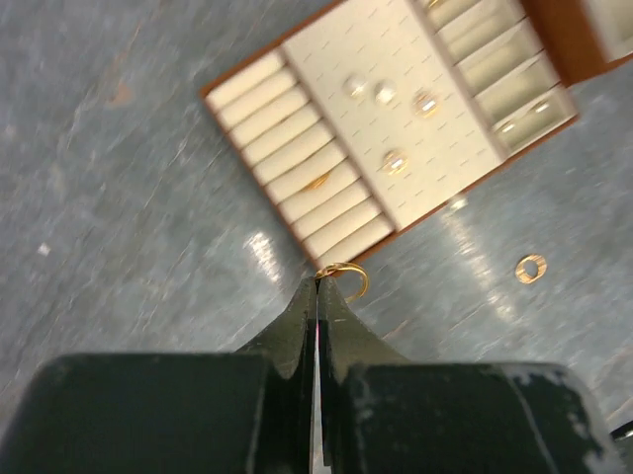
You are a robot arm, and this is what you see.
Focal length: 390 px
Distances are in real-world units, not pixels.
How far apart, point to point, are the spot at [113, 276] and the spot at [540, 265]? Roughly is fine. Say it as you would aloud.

thirty-three centimetres

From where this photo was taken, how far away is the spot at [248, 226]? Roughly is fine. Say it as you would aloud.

twenty-nine centimetres

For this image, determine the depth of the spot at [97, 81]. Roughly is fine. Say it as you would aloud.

twenty-seven centimetres

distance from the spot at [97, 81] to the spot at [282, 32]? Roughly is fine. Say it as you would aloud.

thirteen centimetres

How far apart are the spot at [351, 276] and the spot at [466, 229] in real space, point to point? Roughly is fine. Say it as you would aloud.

ten centimetres

